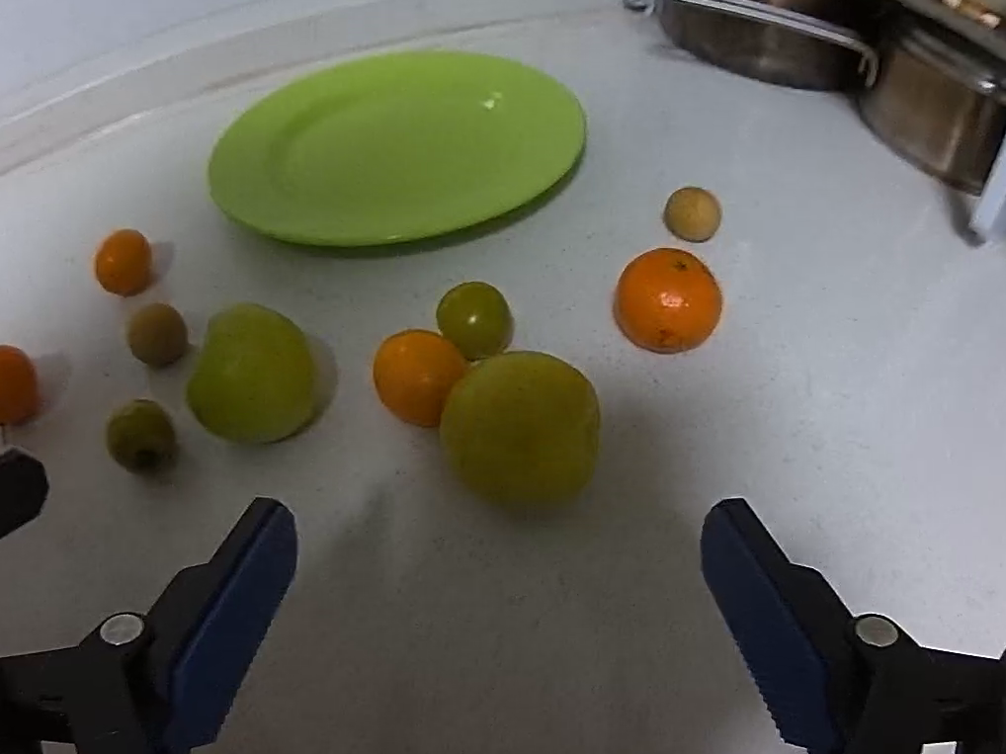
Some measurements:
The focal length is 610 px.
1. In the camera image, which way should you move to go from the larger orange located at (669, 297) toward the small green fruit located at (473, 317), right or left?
left
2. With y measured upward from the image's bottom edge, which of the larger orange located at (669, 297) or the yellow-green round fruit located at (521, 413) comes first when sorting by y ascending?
the yellow-green round fruit
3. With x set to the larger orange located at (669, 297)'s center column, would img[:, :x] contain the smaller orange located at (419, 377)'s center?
yes
